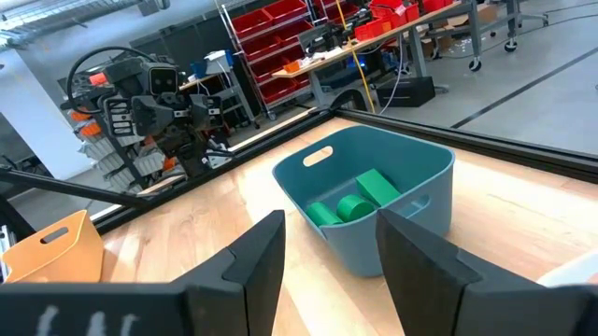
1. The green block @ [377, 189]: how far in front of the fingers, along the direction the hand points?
24.6 centimetres
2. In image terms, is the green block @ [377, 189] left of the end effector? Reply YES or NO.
NO
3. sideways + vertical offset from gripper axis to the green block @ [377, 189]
right 8.4 centimetres; down 10.0 centimetres
